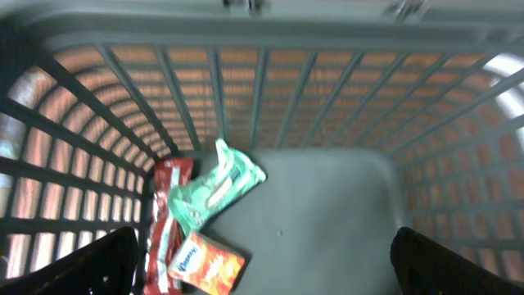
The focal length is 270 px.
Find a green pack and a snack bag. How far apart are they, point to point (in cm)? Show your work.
Green pack: at (199, 199), depth ≈ 32.0 cm
Snack bag: at (206, 265), depth ≈ 30.4 cm
Gap in the image plane ≈ 7.5 cm
Depth gap = 32.0 - 30.4 = 1.6 cm
Straight-line distance = √(gap in the image plane² + depth gap²) = √(7.5² + 1.6²) = 7.7 cm
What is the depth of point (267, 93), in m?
0.242
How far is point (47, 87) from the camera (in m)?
0.180
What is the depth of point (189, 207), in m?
0.314
